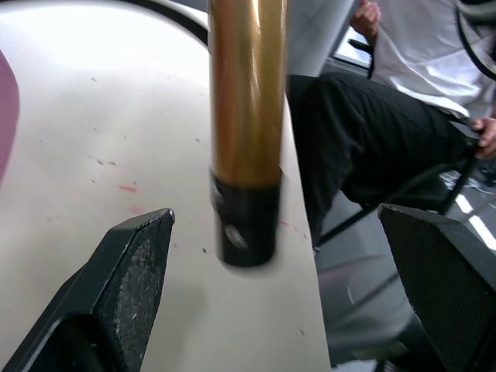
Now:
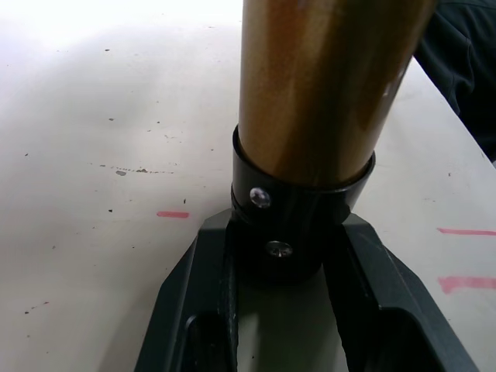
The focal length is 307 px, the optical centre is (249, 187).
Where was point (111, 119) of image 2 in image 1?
[95, 130]
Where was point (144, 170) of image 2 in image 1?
[114, 164]
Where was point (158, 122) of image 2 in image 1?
[125, 138]
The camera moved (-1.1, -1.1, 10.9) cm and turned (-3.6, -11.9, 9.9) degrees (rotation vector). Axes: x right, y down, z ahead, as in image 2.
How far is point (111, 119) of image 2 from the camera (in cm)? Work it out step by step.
In image 1: (95, 130)
Lens distortion: small
Corrected for the turn = (95, 130) rotated by (3.6, 11.9, -9.9) degrees = (158, 136)
Shift in x = 158 - 111 = 47 px
Pixels from centre = 158 - 249 = -91 px
Depth = (focal length * move right - pixels from centre * move ahead) / shift = (307 * (-1.1) - (-91) * 10.9) / 47 = (-337.7 - (-991.9)) / 47 = 654.2 / 47 = 13.9 cm
